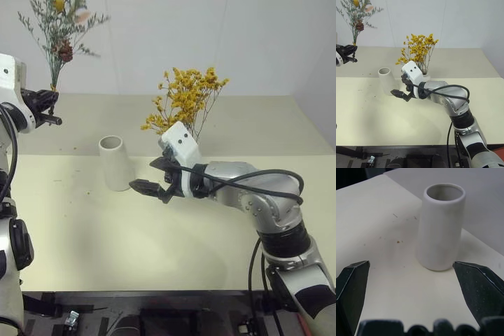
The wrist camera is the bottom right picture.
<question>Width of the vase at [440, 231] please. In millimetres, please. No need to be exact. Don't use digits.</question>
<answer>Seventy millimetres.</answer>
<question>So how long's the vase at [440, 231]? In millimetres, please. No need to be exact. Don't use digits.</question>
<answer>One hundred fifty-one millimetres.</answer>
